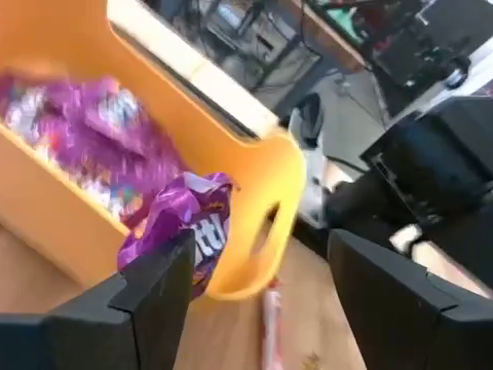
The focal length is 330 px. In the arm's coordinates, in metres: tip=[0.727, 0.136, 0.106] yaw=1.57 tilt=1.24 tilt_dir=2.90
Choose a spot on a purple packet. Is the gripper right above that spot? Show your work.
Purple packet: at (182, 222)
Spot straight below the gripper: (142, 348)
Gap right in the image: about -0.029 m (as if seen from straight overhead; perspective puts the point's pixel right of the landing spot)
Gap up in the image: about -0.002 m
Image right, in the arm's axes = (cos(yaw), sin(yaw)) = (cos(1.57), sin(1.57)) = (0.001, 1.000)
Image up, in the arm's axes = (-sin(yaw), cos(yaw)) = (-1.000, 0.001)
Move = gap right * image right + gap up * image up = -0.029 * (0.001, 1.000) + (-0.002) * (-1.000, 0.001) = (0.002, -0.029) m
New position = tip + move = (0.727, 0.136) + (0.002, -0.029) = (0.729, 0.107) m
Distance to move = sqrt(0.002^2 + (-0.029)^2) = 0.029 m
Lined up (within 0.02 m)? 0.029 >= 0.02, so no
